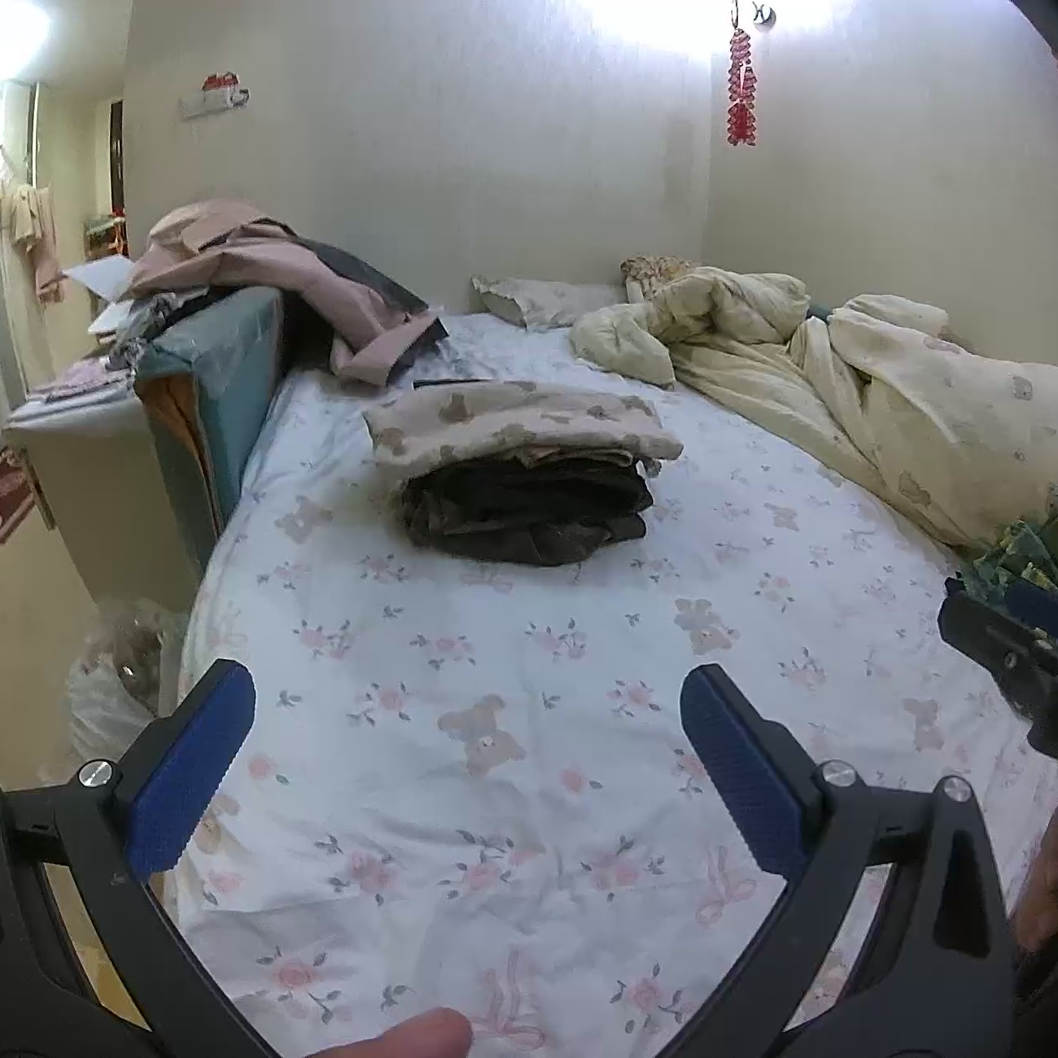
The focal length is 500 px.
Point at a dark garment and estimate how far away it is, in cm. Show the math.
Position in the image: (496, 509)
Opposite edges: (403, 517), (651, 505)
Apparent size = √((651 - 403)² + (517 - 505)²) = 248 px
Physical size ≈ 26.4 cm
Distance = focal length × physical size / apparent size = 500 × 26.4 / 248 = 53.2 cm
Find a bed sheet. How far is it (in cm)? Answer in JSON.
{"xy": [465, 806], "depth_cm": 28.2}
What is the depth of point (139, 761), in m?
0.07
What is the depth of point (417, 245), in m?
1.42
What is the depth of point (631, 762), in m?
0.31
